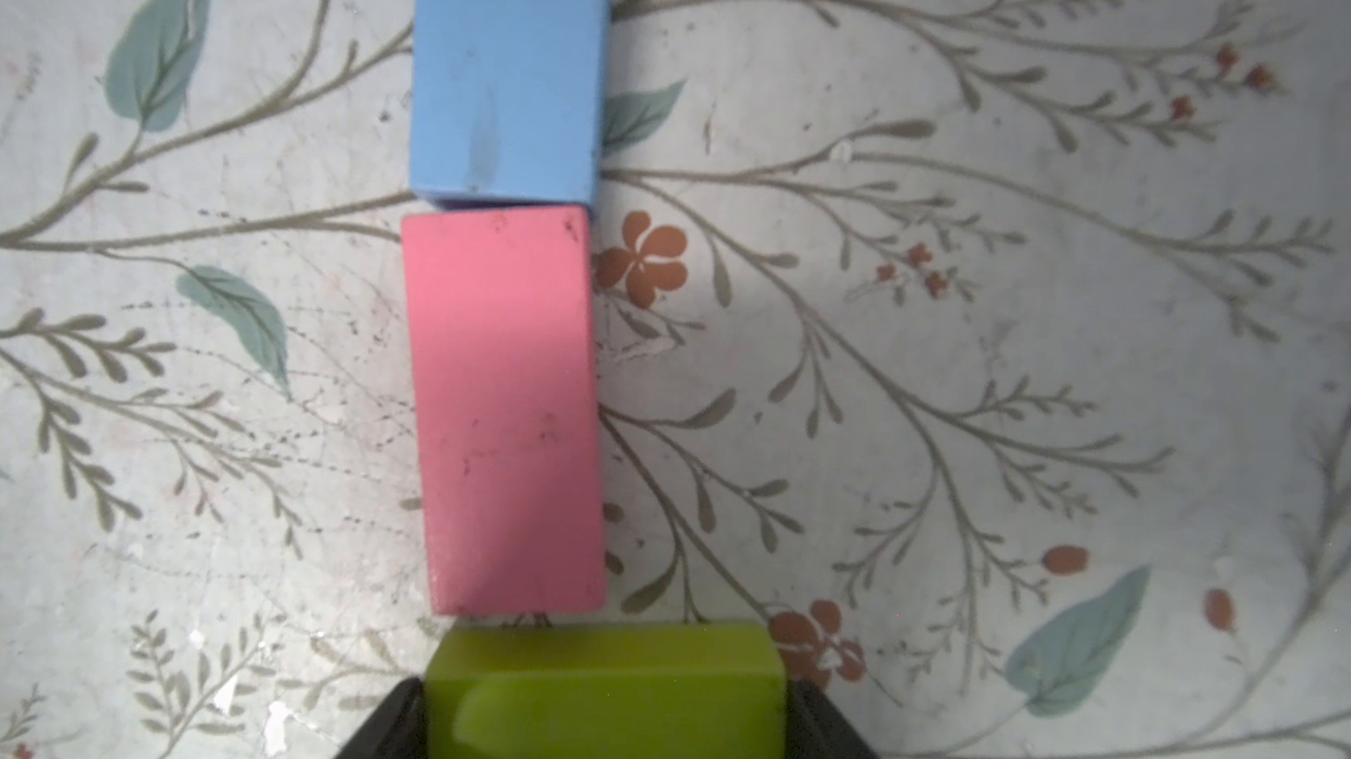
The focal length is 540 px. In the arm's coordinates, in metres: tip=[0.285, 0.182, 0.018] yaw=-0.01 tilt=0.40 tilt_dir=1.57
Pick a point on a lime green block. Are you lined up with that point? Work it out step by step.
Lime green block: at (603, 739)
Spot straight below the gripper: (615, 710)
Error right in the picture ≈ -0.002 m
Error up in the picture ≈ -0.001 m
Picture right, in the arm's axes = (cos(yaw), sin(yaw)) = (cos(-0.01), sin(-0.01)) = (1.000, -0.010)
Picture up, in the arm's axes = (-sin(yaw), cos(yaw)) = (0.010, 1.000)
Move = error right · picture right + error up · picture up = -0.002 · (1.000, -0.010) + (-0.001) · (0.010, 1.000) = (-0.002, -0.001) m
New position = tip + move = (0.285, 0.182) + (-0.002, -0.001) = (0.283, 0.181) m
Distance to move = √((-0.002)² + (-0.001)²) = 0.002 m
Lined up (within 0.02 m)? 0.002 < 0.02, so yes
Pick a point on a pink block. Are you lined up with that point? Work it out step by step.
Pink block: at (506, 413)
Spot straight below the gripper: (615, 710)
Error right in the picture ≈ -0.017 m
Error up in the picture ≈ 0.049 m
Picture right, in the arm's axes = (cos(yaw), sin(yaw)) = (cos(-0.01), sin(-0.01)) = (1.000, -0.010)
Picture up, in the arm's axes = (-sin(yaw), cos(yaw)) = (0.010, 1.000)
Move = error right · picture right + error up · picture up = -0.017 · (1.000, -0.010) + 0.049 · (0.010, 1.000) = (-0.017, 0.049) m
New position = tip + move = (0.285, 0.182) + (-0.017, 0.049) = (0.268, 0.231) m
Distance to move = √((-0.017)² + 0.049²) = 0.052 m
Lined up (within 0.02 m)? 0.052 ≥ 0.02, so no
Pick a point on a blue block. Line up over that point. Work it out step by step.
Blue block: at (506, 68)
Spot straight below the gripper: (615, 710)
Error right in the picture ≈ -0.017 m
Error up in the picture ≈ 0.097 m
Picture right, in the arm's axes = (cos(yaw), sin(yaw)) = (cos(-0.01), sin(-0.01)) = (1.000, -0.010)
Picture up, in the arm's axes = (-sin(yaw), cos(yaw)) = (0.010, 1.000)
Move = error right · picture right + error up · picture up = -0.017 · (1.000, -0.010) + 0.097 · (0.010, 1.000) = (-0.016, 0.097) m
New position = tip + move = (0.285, 0.182) + (-0.016, 0.097) = (0.269, 0.279) m
Distance to move = √((-0.016)² + 0.097²) = 0.098 m
Lined up already (within 0.02 m)? 0.098 ≥ 0.02, so no
